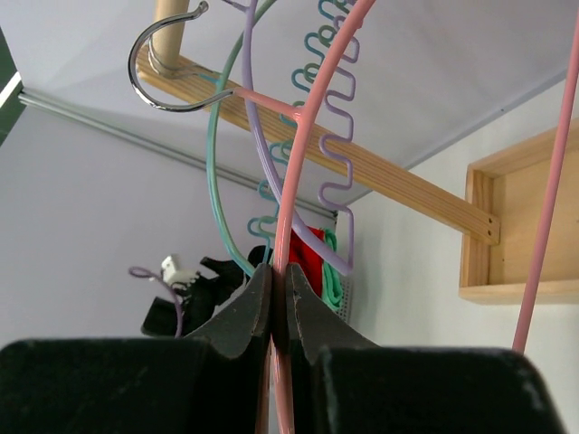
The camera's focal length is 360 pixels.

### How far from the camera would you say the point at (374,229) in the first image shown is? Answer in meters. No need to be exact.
0.92 m

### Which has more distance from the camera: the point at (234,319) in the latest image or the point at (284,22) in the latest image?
the point at (284,22) in the latest image

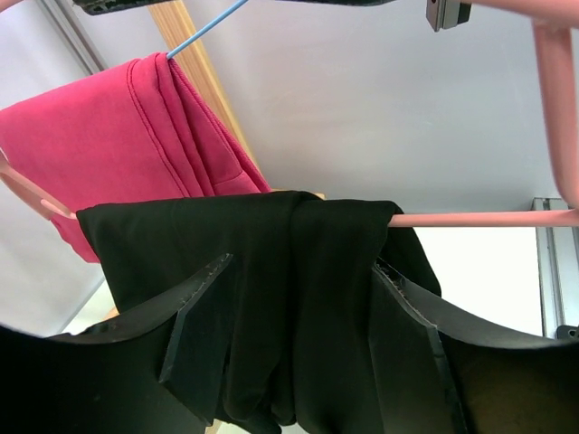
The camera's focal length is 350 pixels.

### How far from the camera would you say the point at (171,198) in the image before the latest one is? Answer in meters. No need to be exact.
1.01 m

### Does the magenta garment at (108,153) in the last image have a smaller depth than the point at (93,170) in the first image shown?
yes

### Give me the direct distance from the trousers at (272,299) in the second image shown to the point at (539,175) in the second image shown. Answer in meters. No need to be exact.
0.53 m

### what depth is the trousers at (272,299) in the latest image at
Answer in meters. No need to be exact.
0.15 m

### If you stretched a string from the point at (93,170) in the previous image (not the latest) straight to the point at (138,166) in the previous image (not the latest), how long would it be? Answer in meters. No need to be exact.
0.11 m

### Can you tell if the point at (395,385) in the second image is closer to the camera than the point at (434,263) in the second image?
yes

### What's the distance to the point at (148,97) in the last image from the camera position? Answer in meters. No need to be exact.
0.33 m

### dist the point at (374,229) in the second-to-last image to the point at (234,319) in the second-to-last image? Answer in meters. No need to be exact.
0.87 m

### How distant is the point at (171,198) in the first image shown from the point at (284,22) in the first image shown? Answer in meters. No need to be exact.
0.59 m

